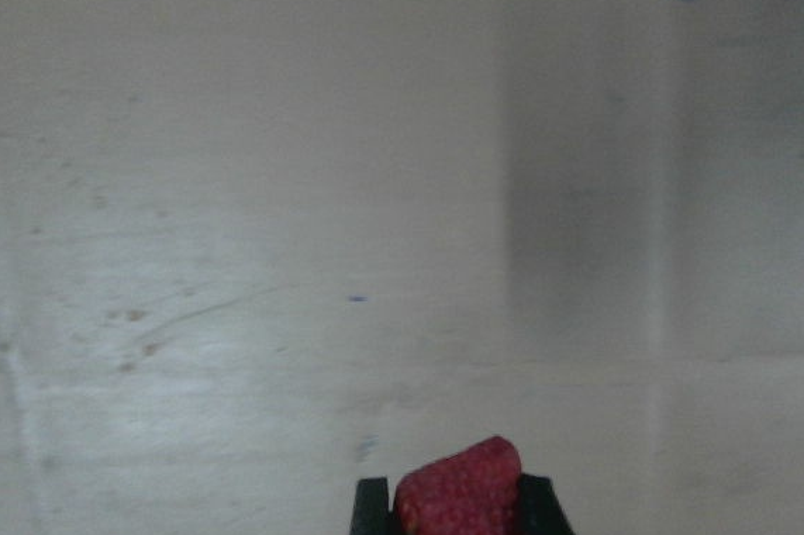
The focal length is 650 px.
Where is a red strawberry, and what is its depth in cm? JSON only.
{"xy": [455, 504], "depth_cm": 13.5}
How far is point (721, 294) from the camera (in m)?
0.246
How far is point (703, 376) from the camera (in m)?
0.254
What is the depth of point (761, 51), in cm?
22.6
